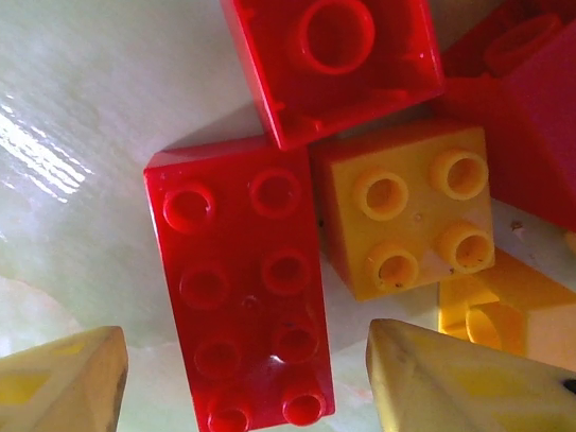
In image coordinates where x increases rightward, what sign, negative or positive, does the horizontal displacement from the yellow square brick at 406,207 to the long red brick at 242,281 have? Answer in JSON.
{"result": "negative"}
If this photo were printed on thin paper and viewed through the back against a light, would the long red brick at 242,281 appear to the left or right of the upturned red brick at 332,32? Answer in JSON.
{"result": "right"}
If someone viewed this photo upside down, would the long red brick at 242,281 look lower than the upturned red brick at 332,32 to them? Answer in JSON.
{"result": "no"}
